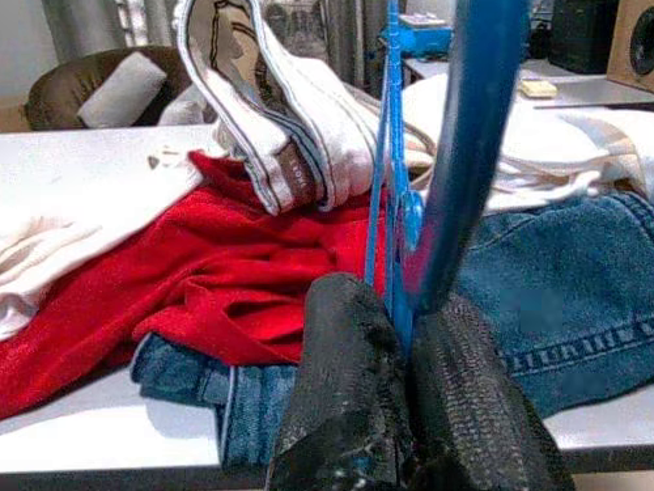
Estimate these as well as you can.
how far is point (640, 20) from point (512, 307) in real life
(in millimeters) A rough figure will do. 926 millimeters
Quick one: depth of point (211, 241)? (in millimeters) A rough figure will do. 289 millimeters
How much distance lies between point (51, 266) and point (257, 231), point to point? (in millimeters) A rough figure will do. 112 millimeters
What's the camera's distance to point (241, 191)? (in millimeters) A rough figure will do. 298 millimeters
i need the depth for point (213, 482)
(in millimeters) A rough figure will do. 237 millimeters
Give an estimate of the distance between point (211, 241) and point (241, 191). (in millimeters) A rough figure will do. 33 millimeters
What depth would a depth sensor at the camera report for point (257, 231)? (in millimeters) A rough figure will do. 285 millimeters
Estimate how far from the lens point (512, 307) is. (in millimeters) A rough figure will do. 258 millimeters
